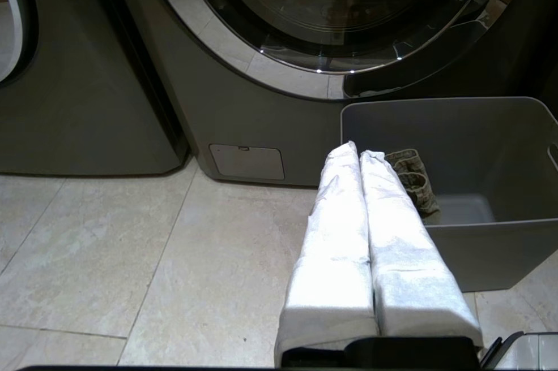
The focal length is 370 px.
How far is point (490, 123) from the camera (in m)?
0.681
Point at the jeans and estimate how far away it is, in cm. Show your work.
Pixel: (414, 178)
Edge pixels: (399, 151), (436, 211)
Size in the image = √((436 − 399)² + (211 − 151)²) = 70 px
Physical size ≈ 13.8 cm
Depth = focal length × physical size ÷ size in the image = 370 × 13.8 ÷ 70 = 72.9 cm
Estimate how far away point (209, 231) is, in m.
0.817
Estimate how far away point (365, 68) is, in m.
0.588
